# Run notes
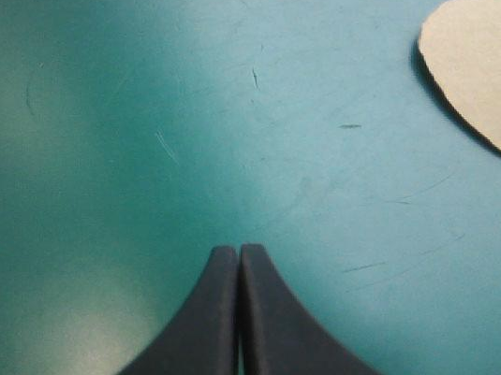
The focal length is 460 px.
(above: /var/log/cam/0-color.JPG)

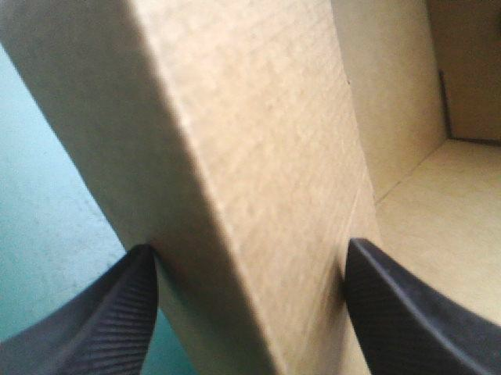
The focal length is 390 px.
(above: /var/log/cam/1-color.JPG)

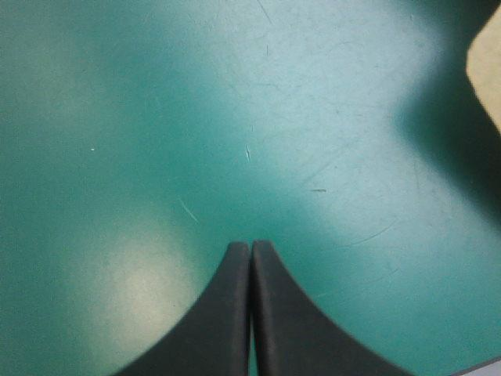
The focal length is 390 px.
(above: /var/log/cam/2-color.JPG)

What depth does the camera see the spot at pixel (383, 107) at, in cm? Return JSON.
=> {"answer_cm": 23.6}
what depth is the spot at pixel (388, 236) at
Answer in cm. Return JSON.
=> {"answer_cm": 22.7}
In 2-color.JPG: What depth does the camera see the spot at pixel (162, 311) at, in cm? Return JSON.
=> {"answer_cm": 23.8}
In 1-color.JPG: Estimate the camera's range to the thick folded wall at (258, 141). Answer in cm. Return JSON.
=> {"answer_cm": 9.3}
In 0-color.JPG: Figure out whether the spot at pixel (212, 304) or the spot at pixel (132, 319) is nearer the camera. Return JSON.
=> {"answer": "spot at pixel (212, 304)"}
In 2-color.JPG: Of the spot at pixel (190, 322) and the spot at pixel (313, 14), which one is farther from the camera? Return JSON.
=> {"answer": "spot at pixel (313, 14)"}
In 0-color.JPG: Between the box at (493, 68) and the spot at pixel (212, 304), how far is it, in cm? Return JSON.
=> {"answer_cm": 17.5}
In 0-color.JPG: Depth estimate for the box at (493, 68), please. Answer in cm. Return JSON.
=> {"answer_cm": 20.2}
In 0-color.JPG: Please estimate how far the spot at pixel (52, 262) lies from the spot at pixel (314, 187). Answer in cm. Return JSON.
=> {"answer_cm": 11.5}
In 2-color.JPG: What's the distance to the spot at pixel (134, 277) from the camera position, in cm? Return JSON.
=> {"answer_cm": 24.2}
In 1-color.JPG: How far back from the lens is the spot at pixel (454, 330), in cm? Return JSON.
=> {"answer_cm": 7.0}
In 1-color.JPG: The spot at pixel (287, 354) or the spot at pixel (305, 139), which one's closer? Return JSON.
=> {"answer": "spot at pixel (287, 354)"}
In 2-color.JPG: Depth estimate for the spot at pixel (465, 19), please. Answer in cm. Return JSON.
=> {"answer_cm": 23.6}
